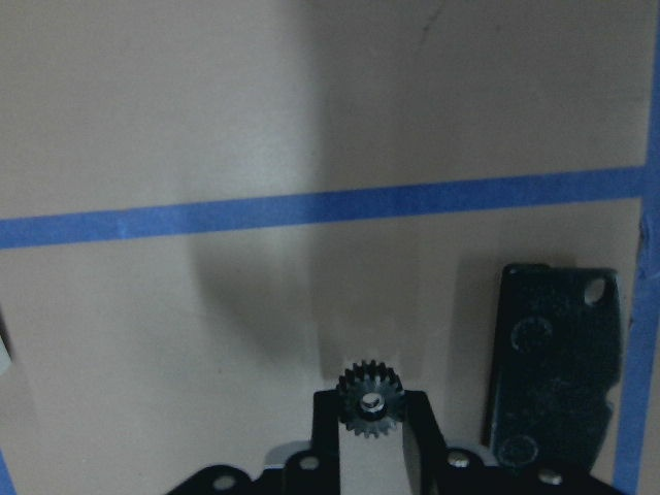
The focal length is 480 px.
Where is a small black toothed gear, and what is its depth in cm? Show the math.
Location: (372, 394)
Edges: (367, 363), (375, 436)
Size in pixels = √((375 - 367)² + (436 - 363)²) = 73 px
Real size ≈ 2.1 cm
Distance from the camera = focal length × real size / size in pixels = 480 × 2.1 / 73 = 13.8 cm
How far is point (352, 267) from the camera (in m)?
0.16
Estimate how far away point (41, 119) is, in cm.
14.6
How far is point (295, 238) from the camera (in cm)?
15.6
